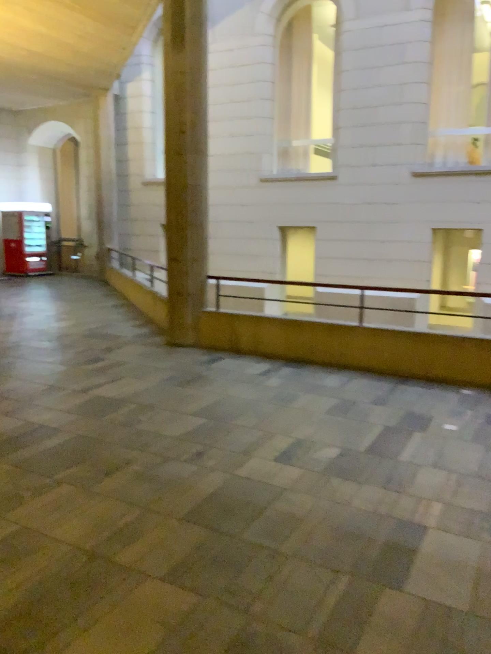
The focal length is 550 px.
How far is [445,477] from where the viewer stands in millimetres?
3416

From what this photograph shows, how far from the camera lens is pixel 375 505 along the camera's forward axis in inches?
121

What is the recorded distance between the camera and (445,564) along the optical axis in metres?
2.53

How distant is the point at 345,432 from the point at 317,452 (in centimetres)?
47

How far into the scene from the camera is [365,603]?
2.27m

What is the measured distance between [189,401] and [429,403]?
2.14 metres

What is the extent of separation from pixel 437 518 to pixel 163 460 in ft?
5.60

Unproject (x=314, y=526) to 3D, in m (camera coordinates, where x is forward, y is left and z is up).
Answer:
(2.85, -0.37, -1.08)

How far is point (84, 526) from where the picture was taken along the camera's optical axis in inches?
110

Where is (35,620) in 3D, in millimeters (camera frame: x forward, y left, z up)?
(2143, 817, -1180)

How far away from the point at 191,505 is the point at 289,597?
885 mm

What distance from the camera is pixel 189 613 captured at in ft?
7.20

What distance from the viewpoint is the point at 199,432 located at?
13.5ft

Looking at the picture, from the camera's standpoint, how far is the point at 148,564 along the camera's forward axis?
98.4 inches

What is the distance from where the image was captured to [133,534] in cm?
274

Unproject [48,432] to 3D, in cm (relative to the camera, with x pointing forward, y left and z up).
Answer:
(402, 144, -82)
